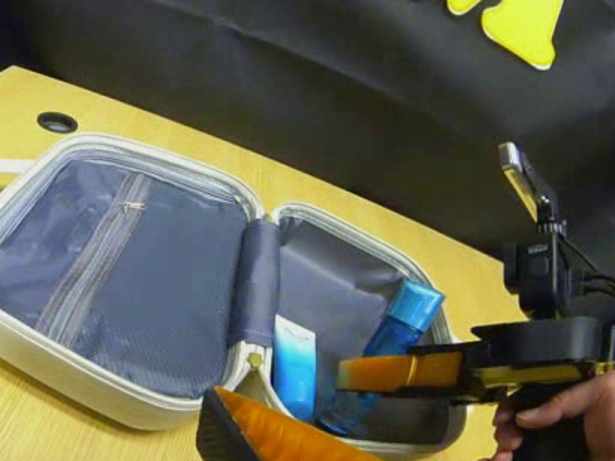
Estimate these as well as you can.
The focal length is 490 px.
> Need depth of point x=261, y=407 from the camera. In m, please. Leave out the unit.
0.142
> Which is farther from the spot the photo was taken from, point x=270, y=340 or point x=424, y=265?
point x=424, y=265
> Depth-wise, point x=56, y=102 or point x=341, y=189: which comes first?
point x=56, y=102
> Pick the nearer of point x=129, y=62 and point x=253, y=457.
point x=253, y=457
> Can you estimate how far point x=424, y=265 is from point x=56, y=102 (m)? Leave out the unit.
0.603
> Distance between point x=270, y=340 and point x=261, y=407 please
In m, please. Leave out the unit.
0.177
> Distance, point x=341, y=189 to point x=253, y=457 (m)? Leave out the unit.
0.691
